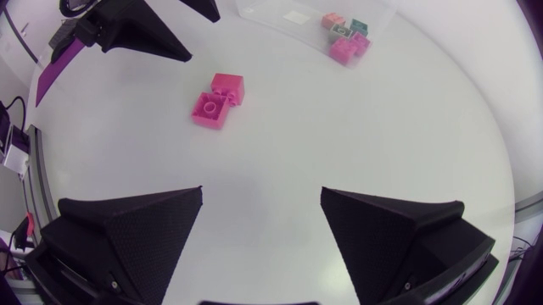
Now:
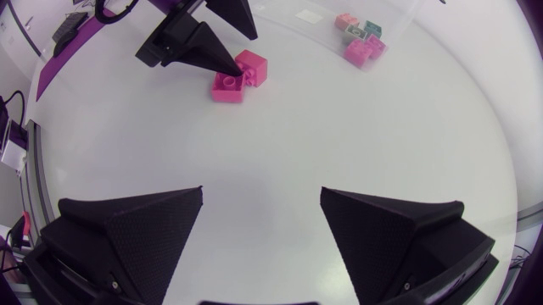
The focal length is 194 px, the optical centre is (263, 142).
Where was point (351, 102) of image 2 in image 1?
[336, 99]
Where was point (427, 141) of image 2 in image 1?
[413, 134]
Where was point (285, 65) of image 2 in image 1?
[272, 66]
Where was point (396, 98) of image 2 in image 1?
[382, 93]
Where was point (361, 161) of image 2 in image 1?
[345, 154]
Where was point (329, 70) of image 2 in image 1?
[314, 69]
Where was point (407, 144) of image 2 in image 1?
[393, 137]
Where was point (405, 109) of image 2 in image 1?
[391, 103]
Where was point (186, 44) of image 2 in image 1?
moved
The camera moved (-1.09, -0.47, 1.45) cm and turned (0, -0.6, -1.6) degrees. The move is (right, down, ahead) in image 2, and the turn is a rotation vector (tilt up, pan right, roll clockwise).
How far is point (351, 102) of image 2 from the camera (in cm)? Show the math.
In image 1: (336, 99)
Lens distortion: too large to triangulate
Depth by eye: about 21.4 cm
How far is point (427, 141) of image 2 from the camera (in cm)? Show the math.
In image 1: (413, 134)
Lens distortion: too large to triangulate
Depth by eye: about 19.7 cm
